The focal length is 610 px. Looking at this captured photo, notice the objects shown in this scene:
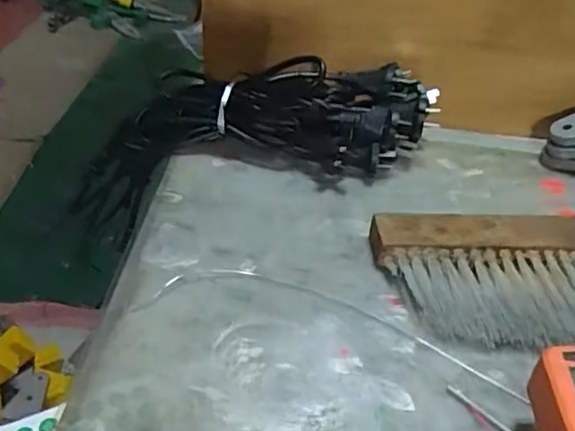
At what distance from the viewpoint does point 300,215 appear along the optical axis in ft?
1.59

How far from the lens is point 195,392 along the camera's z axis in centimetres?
35.4

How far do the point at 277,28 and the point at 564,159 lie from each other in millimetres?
282

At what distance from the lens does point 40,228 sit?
5.073ft

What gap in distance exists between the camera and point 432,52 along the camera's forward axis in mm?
578

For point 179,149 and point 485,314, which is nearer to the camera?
point 485,314

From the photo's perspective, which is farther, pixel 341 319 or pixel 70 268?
pixel 70 268

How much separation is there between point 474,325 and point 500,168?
0.21 meters

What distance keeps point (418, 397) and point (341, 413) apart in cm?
4.8

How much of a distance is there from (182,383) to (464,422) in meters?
0.17

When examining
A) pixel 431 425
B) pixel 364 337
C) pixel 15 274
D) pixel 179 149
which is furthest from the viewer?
pixel 15 274

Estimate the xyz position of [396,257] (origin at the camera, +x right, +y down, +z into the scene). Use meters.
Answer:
(0.076, 0.030, 0.429)

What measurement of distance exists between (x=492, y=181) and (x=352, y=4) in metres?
0.20

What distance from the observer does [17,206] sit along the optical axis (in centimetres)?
160.0

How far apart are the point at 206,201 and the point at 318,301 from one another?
0.445 feet

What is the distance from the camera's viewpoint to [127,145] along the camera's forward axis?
1.798ft

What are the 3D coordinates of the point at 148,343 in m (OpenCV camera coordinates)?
(-0.086, 0.079, 0.379)

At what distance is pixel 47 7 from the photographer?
8.082 feet

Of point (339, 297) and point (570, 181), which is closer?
point (339, 297)

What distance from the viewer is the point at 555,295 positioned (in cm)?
41.1

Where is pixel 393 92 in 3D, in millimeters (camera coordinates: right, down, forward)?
(92, -106, 533)

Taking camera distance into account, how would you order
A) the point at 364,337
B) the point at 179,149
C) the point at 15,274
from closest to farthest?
the point at 364,337, the point at 179,149, the point at 15,274

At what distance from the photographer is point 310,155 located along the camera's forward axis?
52.5 centimetres
